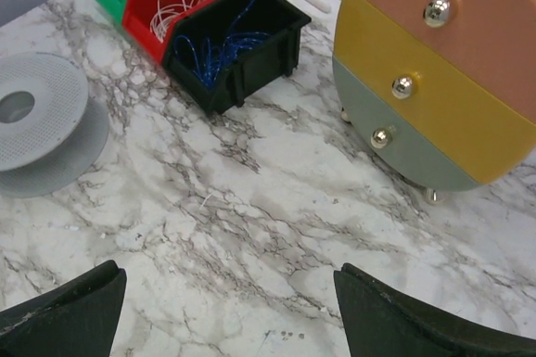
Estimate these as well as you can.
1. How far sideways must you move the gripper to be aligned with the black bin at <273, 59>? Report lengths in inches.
Relative to the jaws, the side-to-side position of the black bin at <273, 59> is 2.0 in right.
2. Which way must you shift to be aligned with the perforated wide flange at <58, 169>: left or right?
In this image, the perforated wide flange at <58, 169> sits on the gripper's left.
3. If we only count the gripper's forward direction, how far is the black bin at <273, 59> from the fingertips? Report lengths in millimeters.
The remaining forward travel before the fingers are even with the black bin at <273, 59> is 409 mm.
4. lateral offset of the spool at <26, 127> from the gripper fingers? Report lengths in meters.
Relative to the jaws, the side-to-side position of the spool at <26, 127> is 0.261 m left.
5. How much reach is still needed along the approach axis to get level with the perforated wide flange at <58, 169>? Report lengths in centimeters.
Along where the gripper points, the separation between its tips and the perforated wide flange at <58, 169> is 29.8 cm.
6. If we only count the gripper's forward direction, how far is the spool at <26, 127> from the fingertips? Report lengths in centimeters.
In the pointing direction, the distance still to close between the jaws and the spool at <26, 127> is 30.2 cm.
